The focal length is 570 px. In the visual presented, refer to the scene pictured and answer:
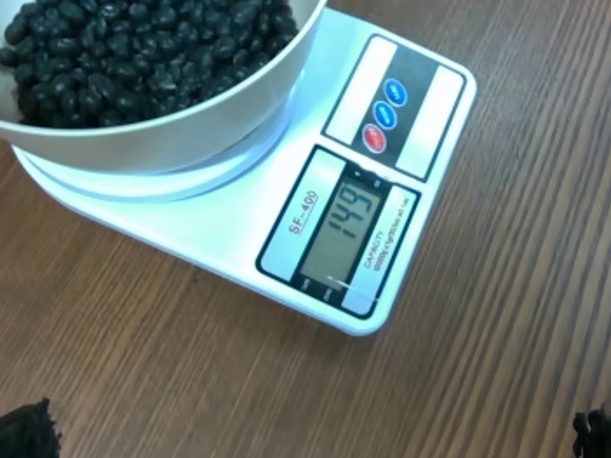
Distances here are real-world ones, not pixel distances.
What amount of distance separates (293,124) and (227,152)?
0.144 ft

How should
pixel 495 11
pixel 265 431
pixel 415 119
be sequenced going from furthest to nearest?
pixel 495 11, pixel 415 119, pixel 265 431

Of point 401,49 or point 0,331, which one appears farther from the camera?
point 401,49

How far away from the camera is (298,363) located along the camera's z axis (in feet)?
0.839

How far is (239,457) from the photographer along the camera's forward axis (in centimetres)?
24.2

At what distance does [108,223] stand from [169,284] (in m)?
0.039

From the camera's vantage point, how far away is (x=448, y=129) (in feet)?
0.917

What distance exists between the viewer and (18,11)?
267mm

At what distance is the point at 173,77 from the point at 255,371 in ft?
0.432

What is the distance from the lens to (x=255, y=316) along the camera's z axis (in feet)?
0.865

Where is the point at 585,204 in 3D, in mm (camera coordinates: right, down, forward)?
(144, -12, 283)

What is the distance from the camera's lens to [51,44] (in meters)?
0.251

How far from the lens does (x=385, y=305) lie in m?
0.249

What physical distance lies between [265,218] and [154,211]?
50 mm

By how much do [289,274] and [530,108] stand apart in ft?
0.538

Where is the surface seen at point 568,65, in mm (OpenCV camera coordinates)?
(149, -93, 314)

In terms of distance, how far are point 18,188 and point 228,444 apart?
0.163 meters

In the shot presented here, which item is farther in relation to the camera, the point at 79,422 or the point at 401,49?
the point at 401,49

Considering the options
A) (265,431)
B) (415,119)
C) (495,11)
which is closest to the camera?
(265,431)

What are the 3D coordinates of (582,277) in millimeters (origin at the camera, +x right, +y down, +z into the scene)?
(136, 24, 269)

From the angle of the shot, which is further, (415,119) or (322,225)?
(415,119)

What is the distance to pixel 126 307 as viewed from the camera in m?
0.265

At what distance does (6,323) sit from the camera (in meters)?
0.263
